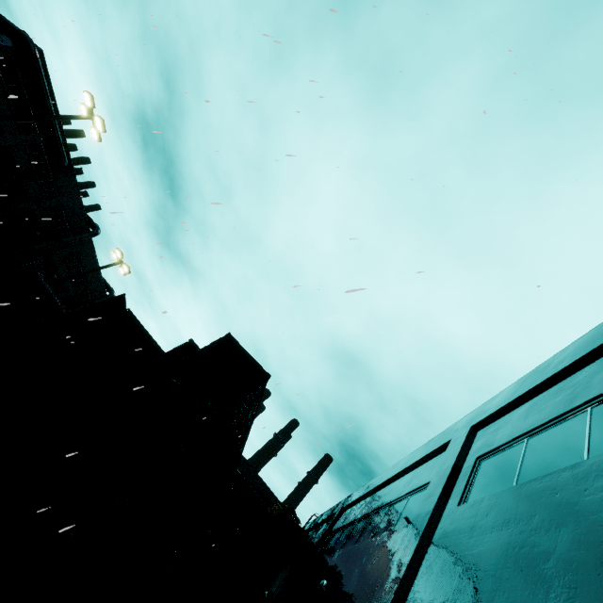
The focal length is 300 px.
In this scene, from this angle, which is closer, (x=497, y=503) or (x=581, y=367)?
(x=497, y=503)

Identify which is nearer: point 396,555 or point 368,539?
point 396,555

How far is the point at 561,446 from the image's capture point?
17.7 ft

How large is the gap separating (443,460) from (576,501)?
5005 mm

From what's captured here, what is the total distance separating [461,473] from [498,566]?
3.52 metres

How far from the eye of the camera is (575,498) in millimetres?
4125

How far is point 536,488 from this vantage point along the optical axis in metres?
4.92

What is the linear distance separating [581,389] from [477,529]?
132 inches

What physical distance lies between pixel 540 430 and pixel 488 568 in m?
3.03

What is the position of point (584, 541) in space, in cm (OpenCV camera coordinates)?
(335, 284, 357)

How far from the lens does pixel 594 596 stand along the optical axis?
10.0 ft

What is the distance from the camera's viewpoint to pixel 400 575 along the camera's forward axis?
604cm

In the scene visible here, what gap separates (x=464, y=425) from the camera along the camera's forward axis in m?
9.31

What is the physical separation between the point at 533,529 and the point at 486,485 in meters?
2.37

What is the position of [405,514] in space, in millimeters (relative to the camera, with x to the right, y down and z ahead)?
(3156, 6470, 9141)

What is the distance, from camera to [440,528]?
6.56 m

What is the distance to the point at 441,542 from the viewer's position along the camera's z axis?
20.1ft

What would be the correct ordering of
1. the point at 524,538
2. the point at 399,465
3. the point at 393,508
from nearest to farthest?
the point at 524,538 → the point at 393,508 → the point at 399,465

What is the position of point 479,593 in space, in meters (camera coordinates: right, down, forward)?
(2.56, 4.20, 4.34)

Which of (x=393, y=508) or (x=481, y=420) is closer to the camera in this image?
(x=481, y=420)

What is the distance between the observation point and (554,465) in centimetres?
518

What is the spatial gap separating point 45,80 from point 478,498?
158 feet

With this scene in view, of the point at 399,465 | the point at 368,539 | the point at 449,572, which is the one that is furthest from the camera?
the point at 399,465
